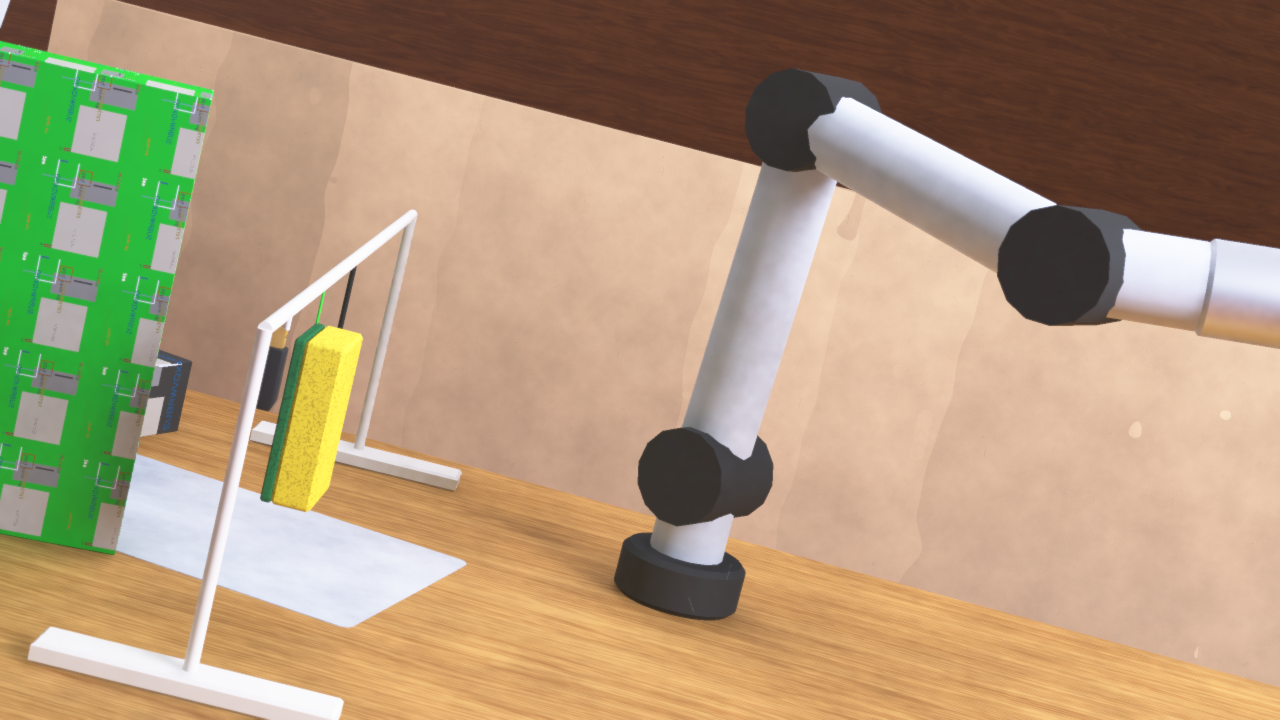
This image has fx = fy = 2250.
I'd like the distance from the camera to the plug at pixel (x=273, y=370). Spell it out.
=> One hundred twenty-one centimetres
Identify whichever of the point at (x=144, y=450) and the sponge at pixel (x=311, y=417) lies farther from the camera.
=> The point at (x=144, y=450)
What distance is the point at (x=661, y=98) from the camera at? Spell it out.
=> Five hundred nine centimetres
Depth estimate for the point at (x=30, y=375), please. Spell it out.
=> One hundred thirty-three centimetres
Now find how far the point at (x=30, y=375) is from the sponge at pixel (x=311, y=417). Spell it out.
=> Nineteen centimetres
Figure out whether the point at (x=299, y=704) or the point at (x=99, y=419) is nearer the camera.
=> The point at (x=299, y=704)
